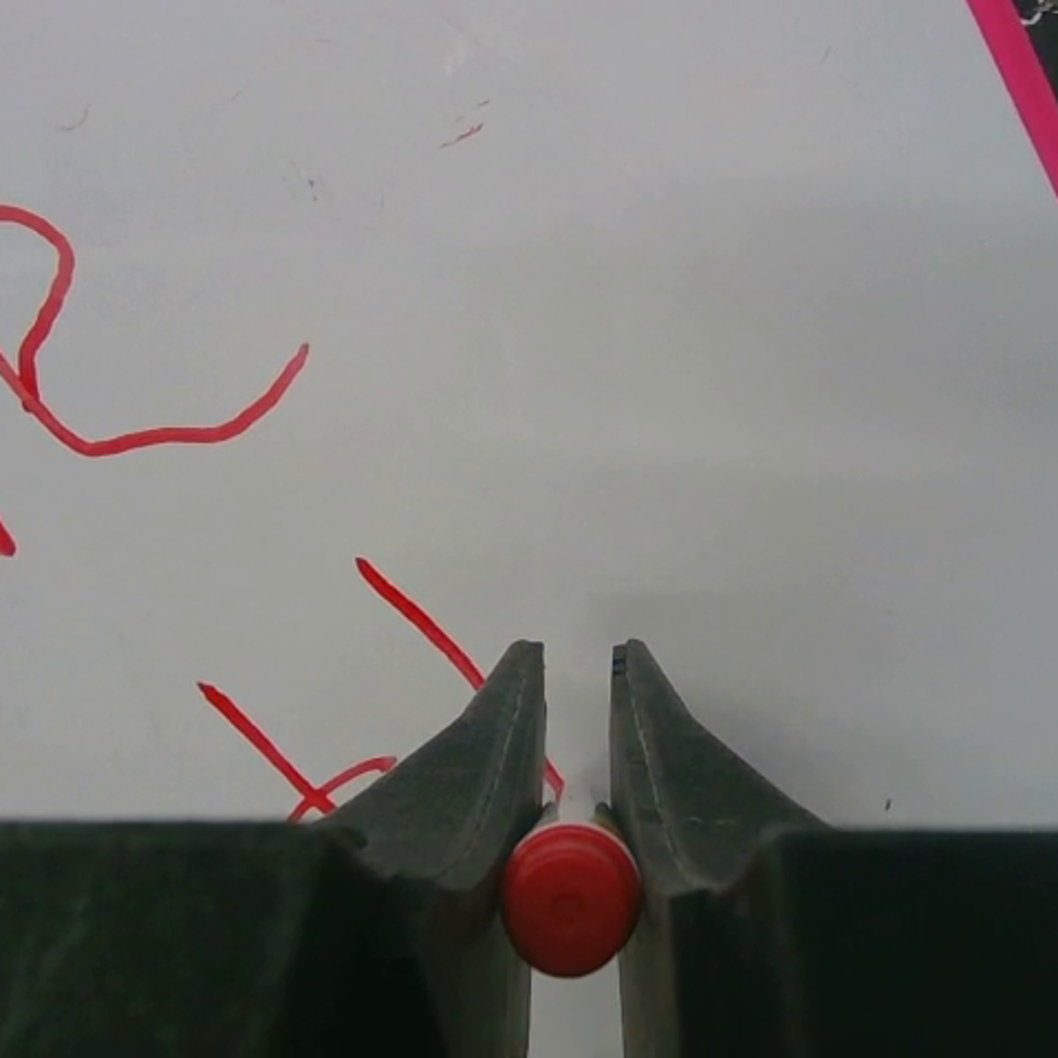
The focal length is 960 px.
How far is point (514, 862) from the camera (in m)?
0.08
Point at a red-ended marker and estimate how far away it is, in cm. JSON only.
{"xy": [571, 876], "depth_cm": 8.7}
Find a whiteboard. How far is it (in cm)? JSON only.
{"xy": [591, 292], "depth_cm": 14.8}
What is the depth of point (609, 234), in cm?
14.5
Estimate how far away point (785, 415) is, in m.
0.16
